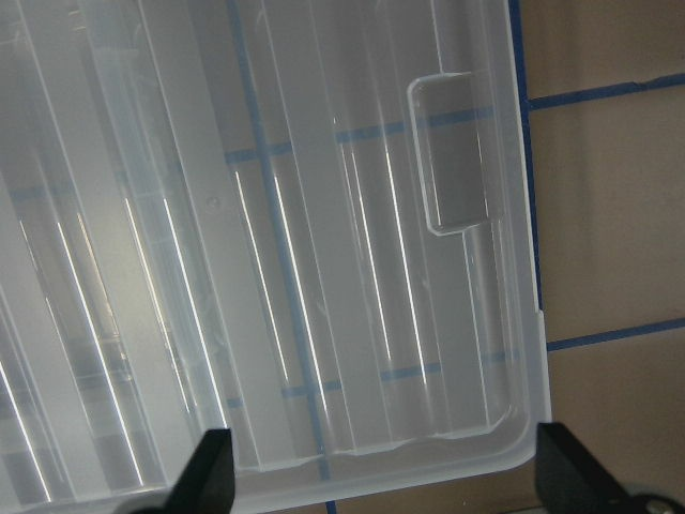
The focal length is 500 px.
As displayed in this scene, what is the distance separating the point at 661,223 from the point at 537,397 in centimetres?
28.3

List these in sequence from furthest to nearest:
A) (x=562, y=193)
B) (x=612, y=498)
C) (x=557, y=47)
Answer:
(x=562, y=193), (x=557, y=47), (x=612, y=498)

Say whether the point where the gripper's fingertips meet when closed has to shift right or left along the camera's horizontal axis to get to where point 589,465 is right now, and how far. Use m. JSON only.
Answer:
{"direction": "right", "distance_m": 0.047}

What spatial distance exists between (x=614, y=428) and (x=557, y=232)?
233 mm

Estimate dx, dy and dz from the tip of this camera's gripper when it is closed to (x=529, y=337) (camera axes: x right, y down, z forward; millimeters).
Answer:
(99, -9, 139)

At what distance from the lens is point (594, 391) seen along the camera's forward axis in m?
0.52

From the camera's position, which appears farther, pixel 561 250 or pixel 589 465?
pixel 561 250

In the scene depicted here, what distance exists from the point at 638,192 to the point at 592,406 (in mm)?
228

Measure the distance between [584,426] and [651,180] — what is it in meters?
0.26

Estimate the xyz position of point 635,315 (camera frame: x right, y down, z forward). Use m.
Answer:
(0.295, 0.059, 0.504)

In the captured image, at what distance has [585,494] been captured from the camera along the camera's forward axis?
0.12 meters

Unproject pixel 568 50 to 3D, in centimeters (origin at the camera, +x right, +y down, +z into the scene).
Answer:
(19.8, -18.3, 44.0)

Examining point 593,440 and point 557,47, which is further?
point 593,440

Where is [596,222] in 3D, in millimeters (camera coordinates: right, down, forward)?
(242, -34, 478)

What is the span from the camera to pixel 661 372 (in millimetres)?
522

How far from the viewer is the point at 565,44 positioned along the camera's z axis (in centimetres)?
43.8

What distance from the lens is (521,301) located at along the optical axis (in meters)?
0.30

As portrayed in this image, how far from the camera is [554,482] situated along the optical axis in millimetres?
133

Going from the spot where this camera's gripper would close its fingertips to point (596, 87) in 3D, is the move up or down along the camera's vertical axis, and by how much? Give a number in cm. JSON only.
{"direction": "up", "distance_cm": 21.1}

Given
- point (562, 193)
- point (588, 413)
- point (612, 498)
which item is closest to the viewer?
point (612, 498)

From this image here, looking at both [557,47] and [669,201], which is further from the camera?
[669,201]

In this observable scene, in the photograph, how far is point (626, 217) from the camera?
1.571 feet

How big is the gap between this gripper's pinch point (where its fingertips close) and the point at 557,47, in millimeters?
409

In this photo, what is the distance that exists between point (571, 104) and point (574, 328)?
21.9 cm

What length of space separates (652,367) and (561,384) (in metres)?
0.10

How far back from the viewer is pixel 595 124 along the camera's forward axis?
456mm

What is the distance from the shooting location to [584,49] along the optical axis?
44.0 cm
